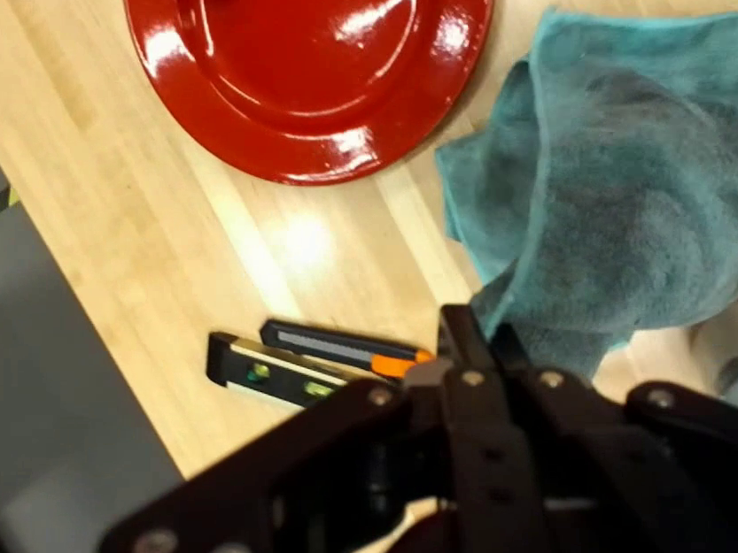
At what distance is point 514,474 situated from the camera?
0.092m

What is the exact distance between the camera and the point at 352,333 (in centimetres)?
51.5

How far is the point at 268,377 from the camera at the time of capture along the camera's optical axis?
1.743ft

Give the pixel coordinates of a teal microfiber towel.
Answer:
[650, 184]

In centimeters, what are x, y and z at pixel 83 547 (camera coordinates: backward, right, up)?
(-221.6, -98.1, -93.4)

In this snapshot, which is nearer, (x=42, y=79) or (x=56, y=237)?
(x=42, y=79)

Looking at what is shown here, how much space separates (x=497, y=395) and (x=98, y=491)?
7.527 ft

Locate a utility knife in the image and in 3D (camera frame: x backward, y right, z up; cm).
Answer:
(340,347), at (-51.1, -2.2, -5.6)

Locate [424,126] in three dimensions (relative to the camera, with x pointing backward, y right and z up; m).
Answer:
(-0.422, 0.036, 0.098)

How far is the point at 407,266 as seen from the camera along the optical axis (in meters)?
0.486

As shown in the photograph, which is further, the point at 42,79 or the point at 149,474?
the point at 149,474

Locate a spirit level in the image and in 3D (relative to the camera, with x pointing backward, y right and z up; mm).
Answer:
(279, 372), at (-527, -73, -79)

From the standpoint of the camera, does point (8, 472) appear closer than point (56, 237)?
No

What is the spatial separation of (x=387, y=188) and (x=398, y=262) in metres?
0.056

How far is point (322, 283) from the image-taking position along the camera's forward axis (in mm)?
510

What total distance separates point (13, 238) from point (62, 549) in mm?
1125

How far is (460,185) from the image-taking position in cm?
40.8

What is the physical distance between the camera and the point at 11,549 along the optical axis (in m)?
2.336

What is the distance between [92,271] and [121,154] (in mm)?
114

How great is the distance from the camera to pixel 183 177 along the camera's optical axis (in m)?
0.514
